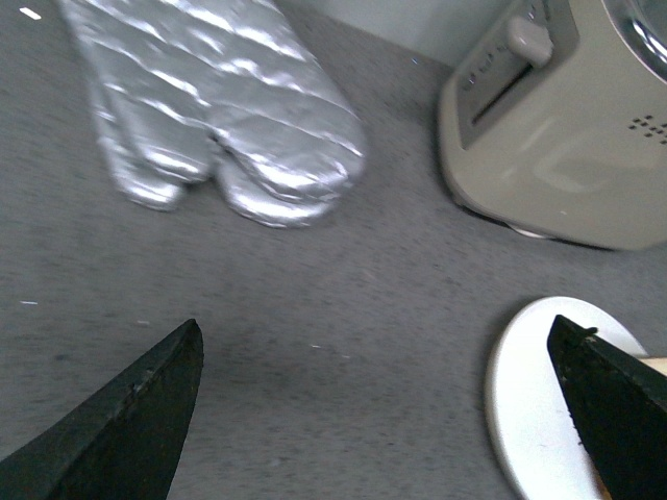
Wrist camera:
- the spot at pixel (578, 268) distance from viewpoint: 16 inches.
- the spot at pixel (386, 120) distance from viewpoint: 15 inches.
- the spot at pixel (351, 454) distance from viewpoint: 10 inches.
